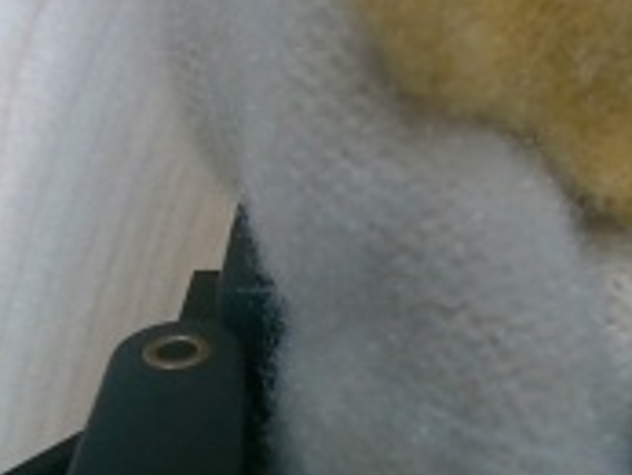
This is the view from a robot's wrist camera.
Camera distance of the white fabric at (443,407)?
2.6 in
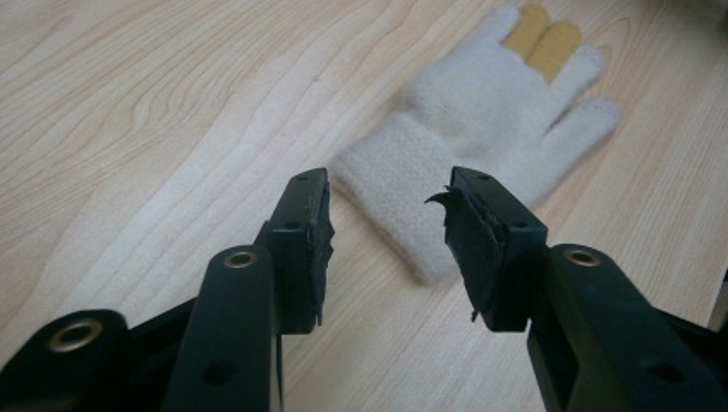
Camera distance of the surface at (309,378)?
5.8 in
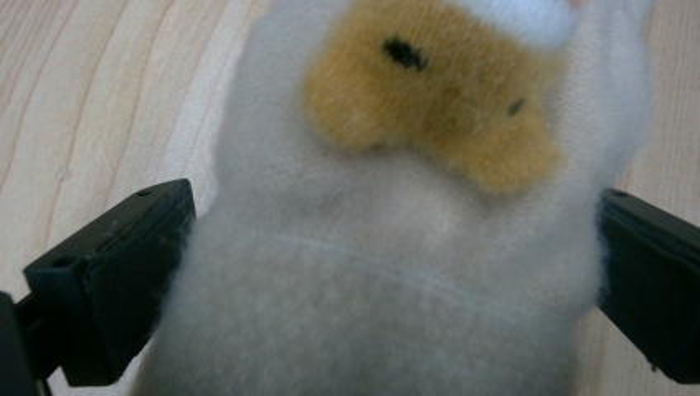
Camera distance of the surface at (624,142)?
4.0 in
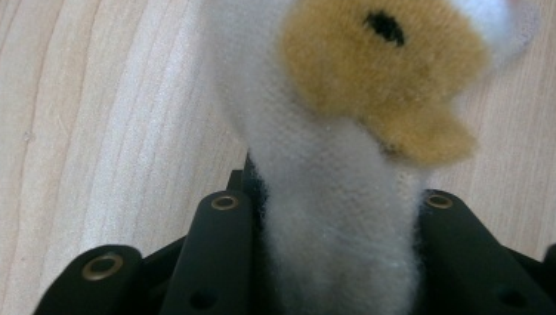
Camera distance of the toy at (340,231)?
2.6 in
